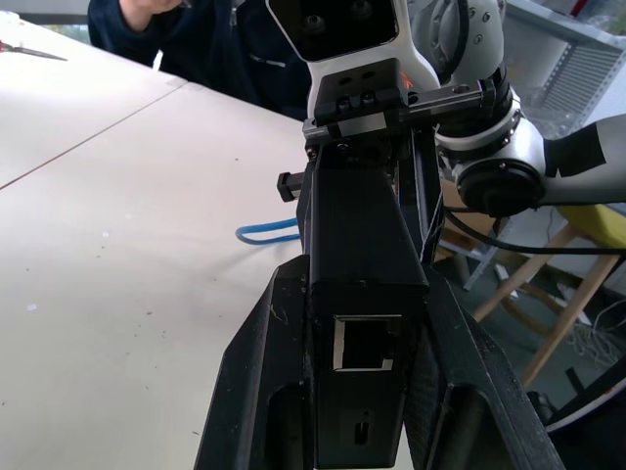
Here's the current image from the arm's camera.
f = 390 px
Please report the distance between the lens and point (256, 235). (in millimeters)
356 mm, roughly.
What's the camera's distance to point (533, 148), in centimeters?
Approximately 28 cm.
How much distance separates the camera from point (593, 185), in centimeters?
Looks like 27 cm.
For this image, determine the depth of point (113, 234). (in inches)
Maybe 12 in.
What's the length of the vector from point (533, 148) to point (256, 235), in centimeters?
Estimated: 23 cm.
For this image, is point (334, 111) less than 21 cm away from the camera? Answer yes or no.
yes
